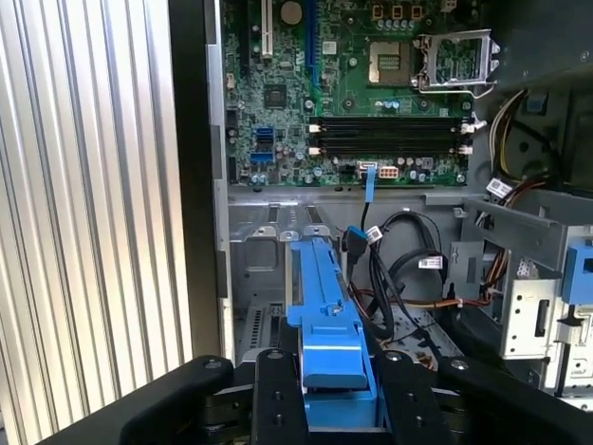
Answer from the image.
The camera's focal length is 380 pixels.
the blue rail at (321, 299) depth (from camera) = 152 millimeters
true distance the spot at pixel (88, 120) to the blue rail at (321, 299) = 343 millimeters
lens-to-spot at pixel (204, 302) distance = 238 millimeters
